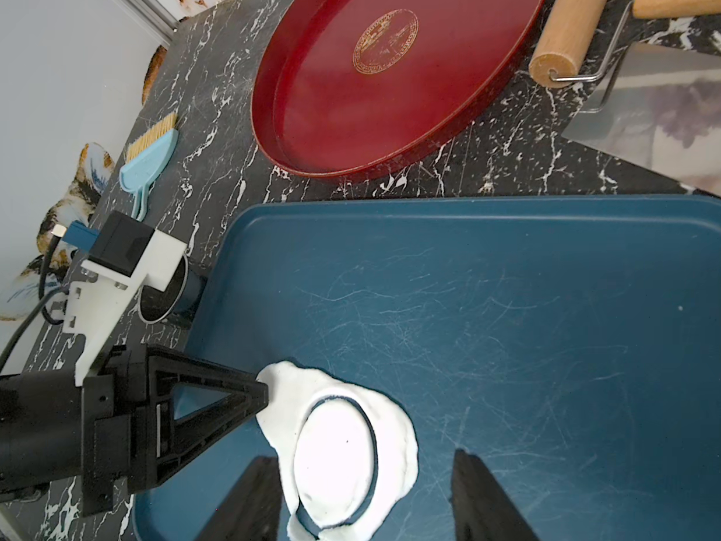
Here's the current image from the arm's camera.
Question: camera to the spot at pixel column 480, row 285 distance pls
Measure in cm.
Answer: I'd estimate 23.6 centimeters.

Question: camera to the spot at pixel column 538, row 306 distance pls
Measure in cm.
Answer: I'd estimate 21.4 centimeters.

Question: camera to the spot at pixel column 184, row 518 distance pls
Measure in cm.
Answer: I'd estimate 30.4 centimeters.

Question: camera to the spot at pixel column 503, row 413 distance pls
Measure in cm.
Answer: I'd estimate 20.7 centimeters.

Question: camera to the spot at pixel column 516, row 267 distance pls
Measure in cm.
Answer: I'd estimate 22.8 centimeters.

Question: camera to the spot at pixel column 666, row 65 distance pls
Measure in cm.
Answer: I'd estimate 22.3 centimeters.

